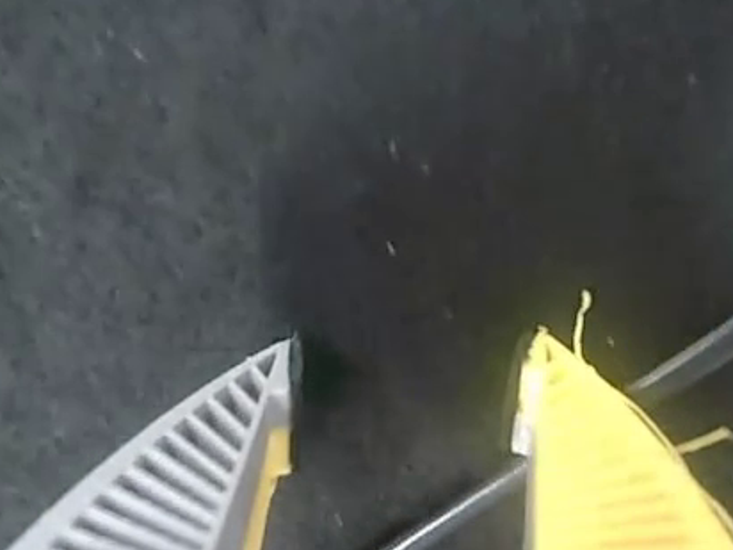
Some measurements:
**Question:** Find the depth of the black counter near (100, 107). Give it in inches. Tell me briefly.
**Answer:** About 4.8 inches.

**Question:** Find the depth of point (15, 61). Give it in inches. Tell me briefly.
**Answer:** About 4.7 inches.

**Question:** Find the depth of point (187, 321). Give it in inches. Tell me briefly.
**Answer:** About 5.3 inches.

**Question:** Find the depth of point (708, 225). Give it in inches. Tell me briefly.
**Answer:** About 4.9 inches.

**Question:** Find the depth of point (545, 16). Give it in inches. Tell me briefly.
**Answer:** About 4.5 inches.

**Question:** Find the depth of point (139, 394). Give it in inches. Tell me briefly.
**Answer:** About 5.5 inches.

**Question:** Point (15, 61) is how far from the black counter near (100, 107) (inches)? Tell me briefly.
**Answer:** Approximately 0.5 inches.

